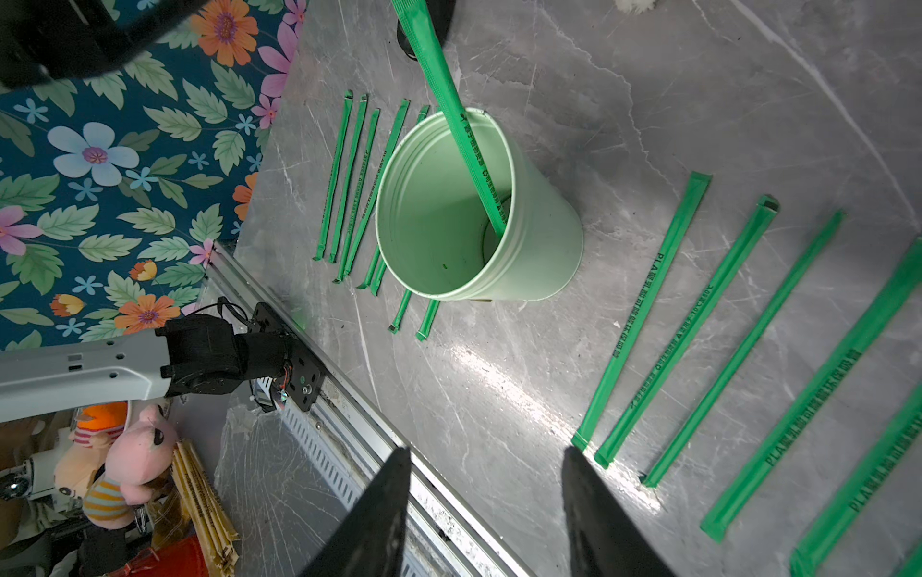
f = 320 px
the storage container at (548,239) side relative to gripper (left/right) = Right.
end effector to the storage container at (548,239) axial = 14.6 centimeters.
